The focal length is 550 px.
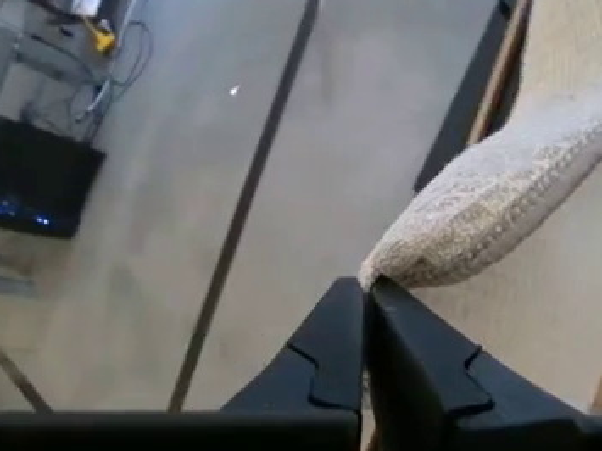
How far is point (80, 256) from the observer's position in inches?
104.66

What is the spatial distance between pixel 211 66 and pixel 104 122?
0.81 metres

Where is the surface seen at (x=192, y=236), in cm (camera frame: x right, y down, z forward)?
(-41.3, 4.1, 211.9)

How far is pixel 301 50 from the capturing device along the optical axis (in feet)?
6.42

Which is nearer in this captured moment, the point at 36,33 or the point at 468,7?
the point at 468,7

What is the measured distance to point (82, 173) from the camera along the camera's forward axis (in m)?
2.70

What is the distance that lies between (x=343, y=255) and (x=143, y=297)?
100.3 centimetres

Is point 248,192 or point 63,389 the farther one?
point 63,389

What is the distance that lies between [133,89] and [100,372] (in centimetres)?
133.4

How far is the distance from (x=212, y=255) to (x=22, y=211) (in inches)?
44.63

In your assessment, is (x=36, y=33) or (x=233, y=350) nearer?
(x=233, y=350)

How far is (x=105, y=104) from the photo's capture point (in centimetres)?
284.8

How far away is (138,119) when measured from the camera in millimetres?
2596

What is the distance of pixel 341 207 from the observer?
166.6 centimetres

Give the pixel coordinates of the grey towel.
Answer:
[399,260]

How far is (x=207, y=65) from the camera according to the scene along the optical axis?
2.33 metres

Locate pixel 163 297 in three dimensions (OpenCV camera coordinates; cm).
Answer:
(-53.0, 27.8, 215.4)

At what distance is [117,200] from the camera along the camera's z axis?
2.55 meters
